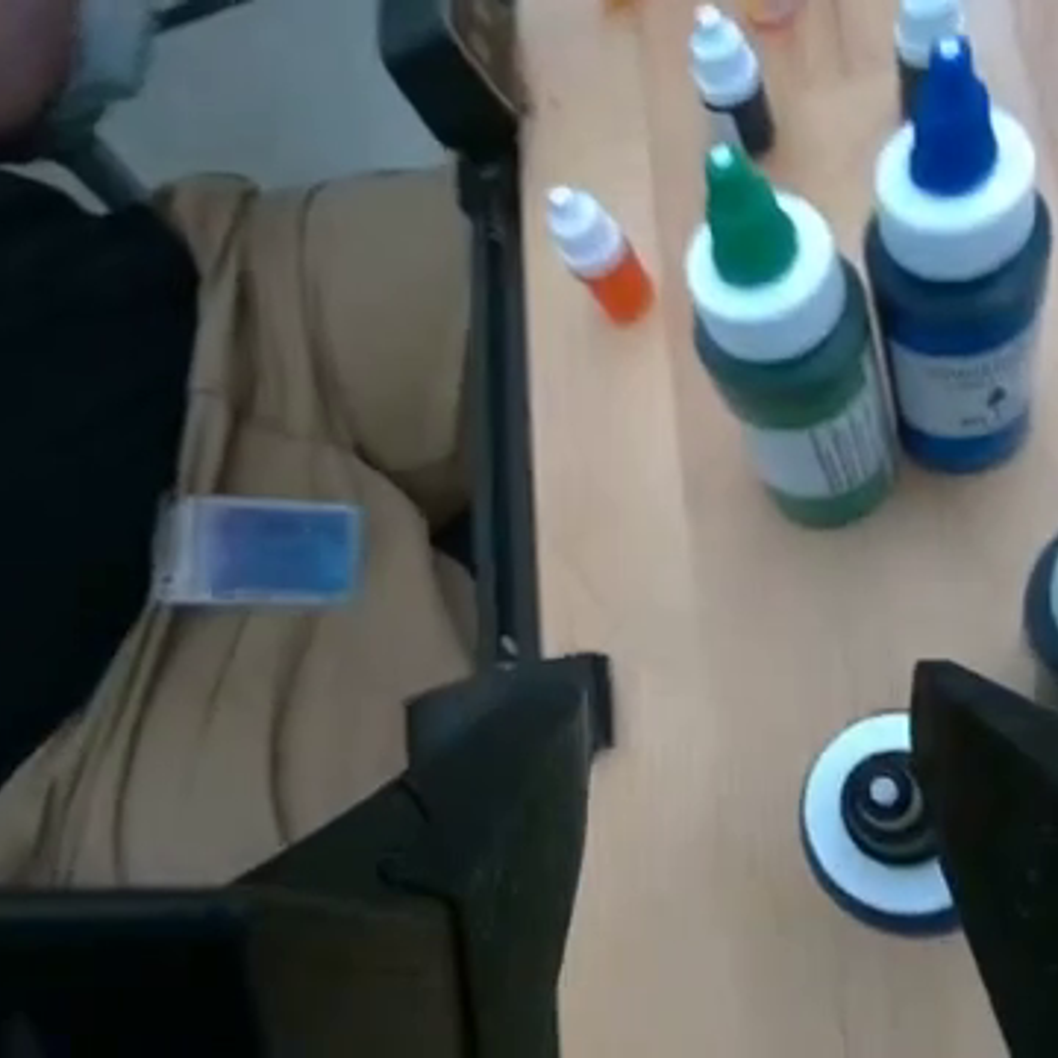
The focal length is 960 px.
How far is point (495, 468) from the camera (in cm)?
28.8
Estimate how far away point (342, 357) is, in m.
0.616
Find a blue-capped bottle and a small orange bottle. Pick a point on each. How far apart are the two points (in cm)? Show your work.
Blue-capped bottle: pixel (956, 254), depth ≈ 16.6 cm
Small orange bottle: pixel (595, 251), depth ≈ 26.2 cm
Difference across the image ≈ 7.6 cm
Depth difference = 26.2 − 16.6 = 9.6 cm
Straight-line distance = √(difference across the image² + depth difference²) = √(7.6² + 9.6²) = 12.2 cm
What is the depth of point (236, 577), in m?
0.550
